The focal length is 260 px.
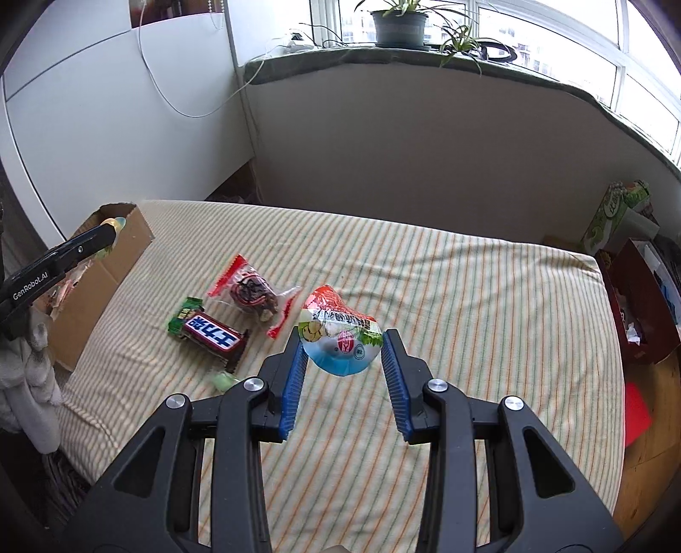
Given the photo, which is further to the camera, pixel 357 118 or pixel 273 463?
pixel 357 118

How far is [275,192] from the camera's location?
877mm

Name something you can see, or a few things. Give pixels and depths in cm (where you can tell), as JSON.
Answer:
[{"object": "red-and-white printed lid", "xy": [339, 336], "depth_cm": 10.5}, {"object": "green carton", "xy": [613, 213]}, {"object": "red box", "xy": [639, 289]}, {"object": "pale green sweet", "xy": [221, 380], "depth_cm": 18.0}, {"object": "green packet", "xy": [185, 317], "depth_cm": 22.6}]

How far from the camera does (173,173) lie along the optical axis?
0.512 m

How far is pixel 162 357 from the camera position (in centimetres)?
20.3

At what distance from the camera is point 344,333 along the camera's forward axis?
0.352 feet

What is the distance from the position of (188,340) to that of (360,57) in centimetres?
64.4

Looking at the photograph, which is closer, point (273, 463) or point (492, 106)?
point (273, 463)

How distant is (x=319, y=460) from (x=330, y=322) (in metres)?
0.117

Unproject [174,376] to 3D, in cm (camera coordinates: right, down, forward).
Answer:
(-15.3, 9.9, 19.0)

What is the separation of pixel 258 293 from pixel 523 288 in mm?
258

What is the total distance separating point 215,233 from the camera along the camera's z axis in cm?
31.5

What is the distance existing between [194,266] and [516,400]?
0.322 meters

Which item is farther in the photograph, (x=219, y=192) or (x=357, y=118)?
(x=219, y=192)

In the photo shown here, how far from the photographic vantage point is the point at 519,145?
0.477 meters

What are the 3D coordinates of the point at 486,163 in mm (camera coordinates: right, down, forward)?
(364, -265, 550)

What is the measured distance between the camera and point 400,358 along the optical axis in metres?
0.091

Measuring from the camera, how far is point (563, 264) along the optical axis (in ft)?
0.756
